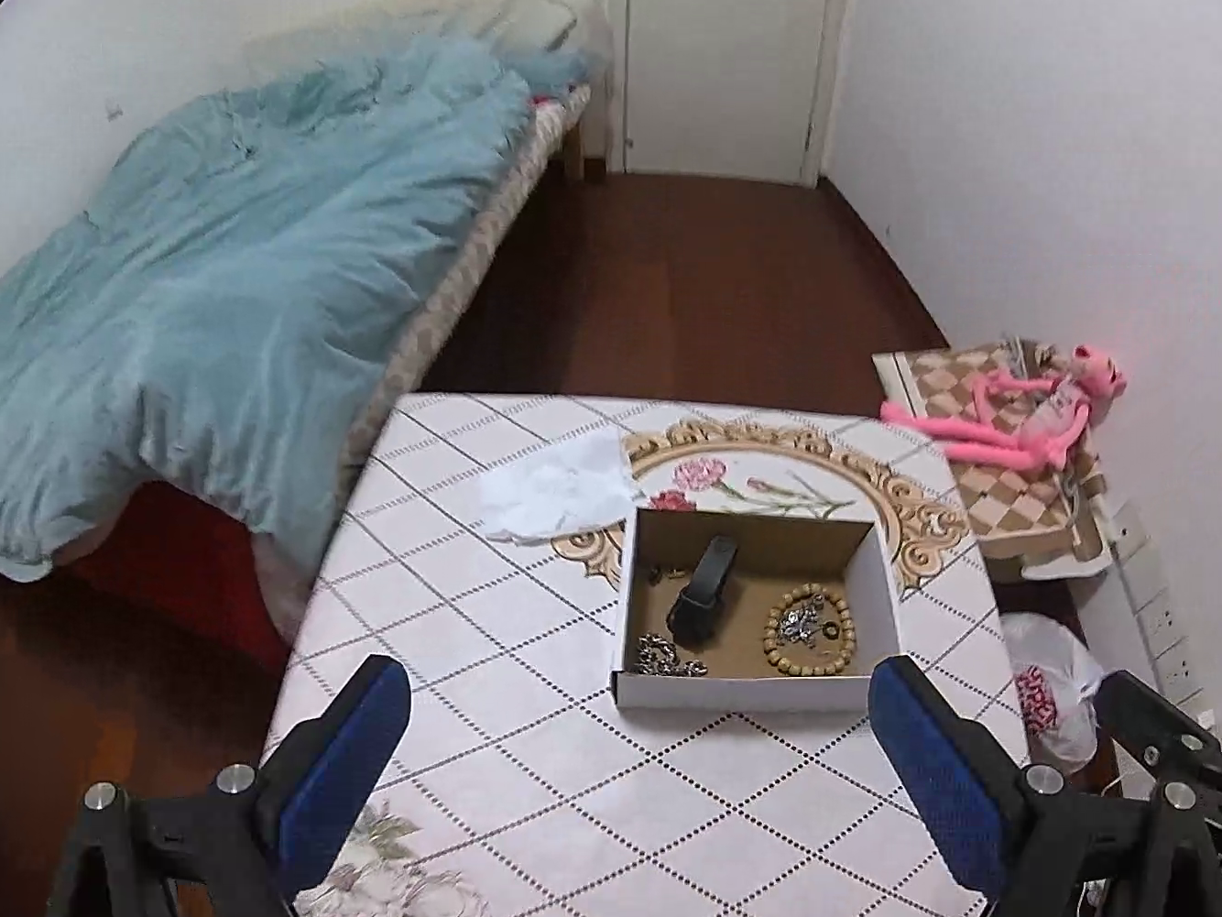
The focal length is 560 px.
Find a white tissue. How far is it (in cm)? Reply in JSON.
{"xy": [573, 487], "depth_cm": 46.3}
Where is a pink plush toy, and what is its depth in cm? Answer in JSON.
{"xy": [1046, 438], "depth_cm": 73.4}
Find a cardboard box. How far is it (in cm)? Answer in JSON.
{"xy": [781, 553], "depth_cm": 40.2}
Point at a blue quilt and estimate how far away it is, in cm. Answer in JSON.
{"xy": [201, 334], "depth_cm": 36.2}
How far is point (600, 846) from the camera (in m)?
0.297
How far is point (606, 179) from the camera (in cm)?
208.2
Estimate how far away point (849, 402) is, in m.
1.239
